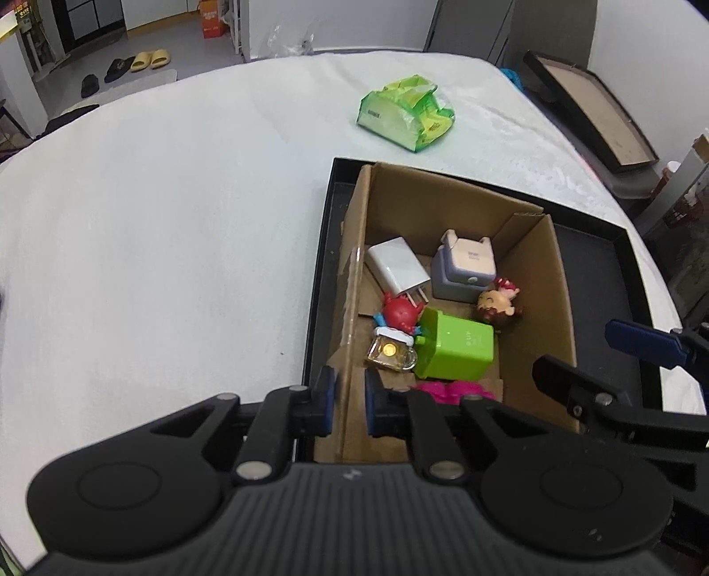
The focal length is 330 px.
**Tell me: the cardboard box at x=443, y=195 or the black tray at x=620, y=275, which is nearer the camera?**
The cardboard box

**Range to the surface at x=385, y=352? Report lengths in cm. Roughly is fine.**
Around 23 cm

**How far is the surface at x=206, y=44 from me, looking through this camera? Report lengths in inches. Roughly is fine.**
Around 51 in

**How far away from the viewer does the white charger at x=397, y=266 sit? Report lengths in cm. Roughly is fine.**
Around 26 cm

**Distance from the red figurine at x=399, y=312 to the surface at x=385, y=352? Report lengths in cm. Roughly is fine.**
Around 3 cm

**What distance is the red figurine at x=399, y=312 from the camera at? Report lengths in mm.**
Around 245 mm

